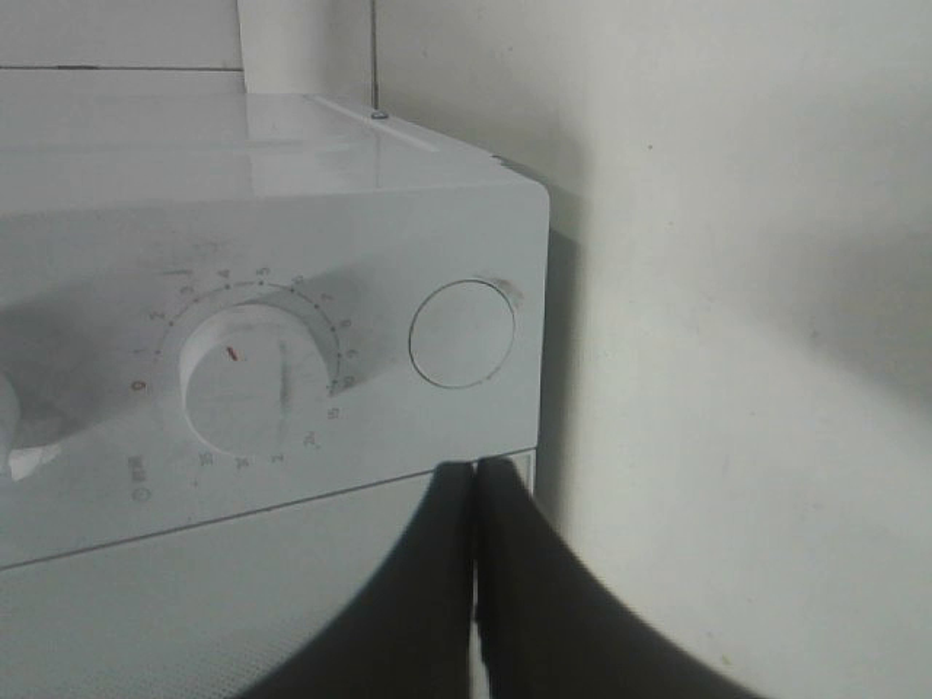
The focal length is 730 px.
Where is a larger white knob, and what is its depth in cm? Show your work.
Position in the image: (254, 370)
Opposite edges: (248, 304), (260, 454)
Apparent size = sqrt((260 - 248)**2 + (454 - 304)**2) = 150 px
Real size ~ 4.0 cm
Depth = focal length * real size / apparent size = 730 * 4.0 / 150 = 19.5 cm
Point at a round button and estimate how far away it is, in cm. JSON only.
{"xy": [463, 324], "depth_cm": 21.8}
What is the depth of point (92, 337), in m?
0.18
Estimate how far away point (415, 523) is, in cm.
9.4
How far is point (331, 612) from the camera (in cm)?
24.2
